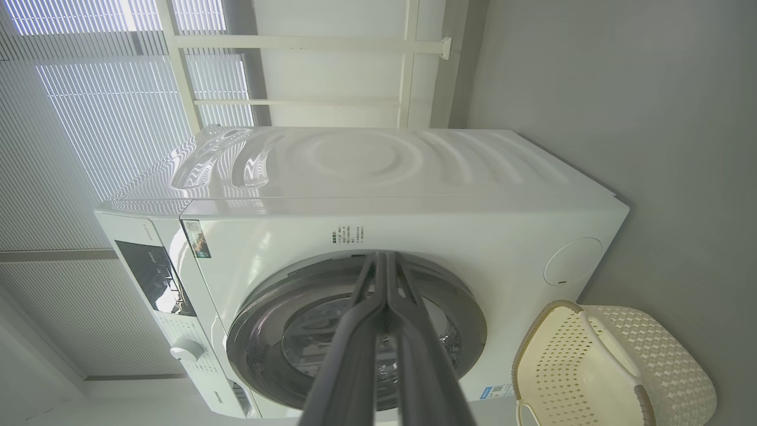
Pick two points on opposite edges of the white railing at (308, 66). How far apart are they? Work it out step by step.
True span: about 92.2 cm
Edge pixels: (171, 66), (413, 66)
Apparent span = 413 - 171 = 242 px
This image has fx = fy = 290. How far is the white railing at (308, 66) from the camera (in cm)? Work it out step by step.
Distance = focal length * true span / apparent span = 290 * 92.2 / 242 = 110.5 cm
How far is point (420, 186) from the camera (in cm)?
49.9
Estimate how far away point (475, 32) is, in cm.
102.7
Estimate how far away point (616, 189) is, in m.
0.512
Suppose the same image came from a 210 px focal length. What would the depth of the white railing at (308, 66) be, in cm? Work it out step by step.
Distance = focal length * true span / apparent span = 210 * 92.2 / 242 = 80.0 cm
